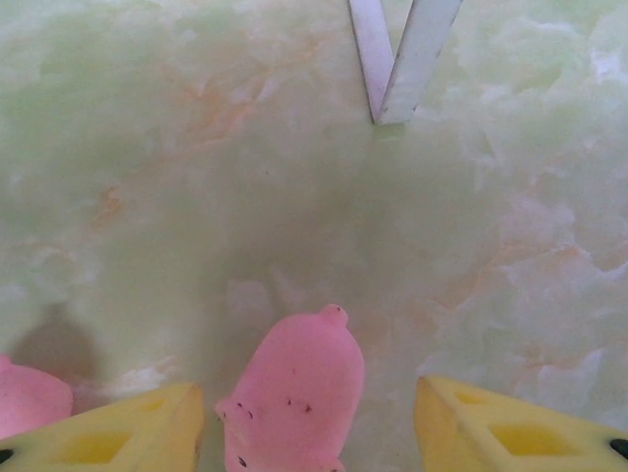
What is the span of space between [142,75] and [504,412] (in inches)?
6.07

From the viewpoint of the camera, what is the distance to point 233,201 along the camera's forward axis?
5.61 inches

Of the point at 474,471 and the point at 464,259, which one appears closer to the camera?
the point at 474,471

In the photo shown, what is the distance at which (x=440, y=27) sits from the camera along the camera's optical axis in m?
0.105

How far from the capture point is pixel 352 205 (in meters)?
0.144

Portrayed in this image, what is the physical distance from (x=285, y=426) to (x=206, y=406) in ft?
0.114

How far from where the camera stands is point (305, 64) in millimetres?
159

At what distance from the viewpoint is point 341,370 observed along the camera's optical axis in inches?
4.12

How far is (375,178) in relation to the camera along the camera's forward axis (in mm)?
147

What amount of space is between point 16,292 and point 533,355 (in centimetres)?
16.1

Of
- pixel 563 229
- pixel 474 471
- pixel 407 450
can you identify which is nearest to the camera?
pixel 474 471

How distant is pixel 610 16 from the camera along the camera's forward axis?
170 millimetres

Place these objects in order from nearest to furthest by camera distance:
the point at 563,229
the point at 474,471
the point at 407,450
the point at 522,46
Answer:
1. the point at 474,471
2. the point at 407,450
3. the point at 563,229
4. the point at 522,46

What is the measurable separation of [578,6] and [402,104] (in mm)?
97

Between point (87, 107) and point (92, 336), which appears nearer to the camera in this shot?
point (92, 336)

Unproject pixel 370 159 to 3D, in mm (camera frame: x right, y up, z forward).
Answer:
(19, 26, 149)

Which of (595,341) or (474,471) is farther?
(595,341)

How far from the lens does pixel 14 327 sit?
128 mm

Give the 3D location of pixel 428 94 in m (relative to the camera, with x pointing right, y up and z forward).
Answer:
(0.042, 0.052, 0.157)

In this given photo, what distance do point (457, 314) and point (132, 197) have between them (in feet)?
0.366

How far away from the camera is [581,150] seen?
6.00 inches

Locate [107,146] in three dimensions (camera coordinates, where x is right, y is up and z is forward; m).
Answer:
(-0.072, 0.031, 0.147)

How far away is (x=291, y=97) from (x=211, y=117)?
3.0cm
